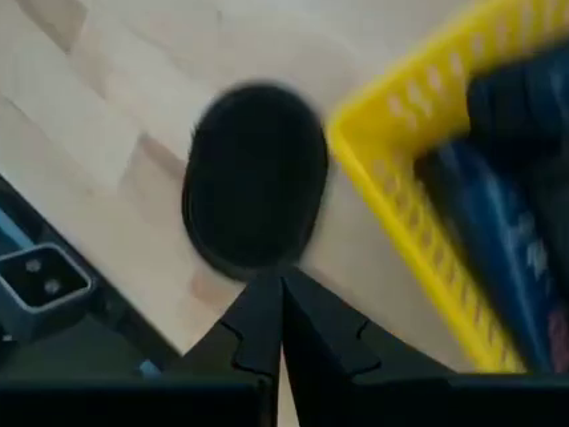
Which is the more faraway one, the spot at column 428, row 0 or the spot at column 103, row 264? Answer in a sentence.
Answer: Between the spot at column 103, row 264 and the spot at column 428, row 0, the one that lies farther from the camera is the spot at column 103, row 264.
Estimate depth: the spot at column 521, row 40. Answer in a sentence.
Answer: As far as I can tell, the spot at column 521, row 40 is 123 mm from the camera.
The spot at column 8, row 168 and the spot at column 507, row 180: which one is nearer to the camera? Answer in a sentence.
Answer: Of the spot at column 507, row 180 and the spot at column 8, row 168, the one nearer the lens is the spot at column 507, row 180.
